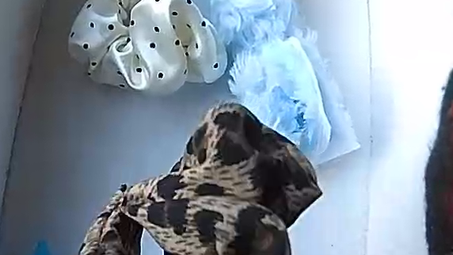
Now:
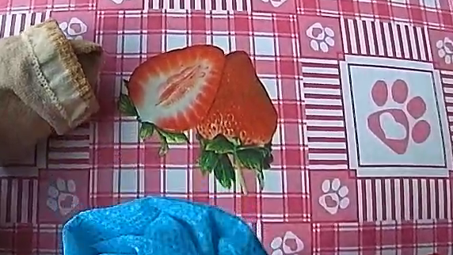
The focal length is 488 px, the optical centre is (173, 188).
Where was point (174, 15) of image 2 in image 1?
out of view
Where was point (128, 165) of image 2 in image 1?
out of view
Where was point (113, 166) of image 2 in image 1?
out of view
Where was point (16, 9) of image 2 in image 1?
out of view
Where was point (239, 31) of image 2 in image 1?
out of view
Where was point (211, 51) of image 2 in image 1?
out of view
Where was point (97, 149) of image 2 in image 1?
out of view
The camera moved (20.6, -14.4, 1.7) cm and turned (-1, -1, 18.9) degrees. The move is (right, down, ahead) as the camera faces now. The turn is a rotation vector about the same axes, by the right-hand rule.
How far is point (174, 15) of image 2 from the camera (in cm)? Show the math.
Same point in image 1: out of view, so can't triangulate
Estimated depth ≈ 27.5 cm
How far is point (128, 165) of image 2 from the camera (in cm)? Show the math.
Same point in image 1: out of view, so can't triangulate
Estimated depth ≈ 26.1 cm
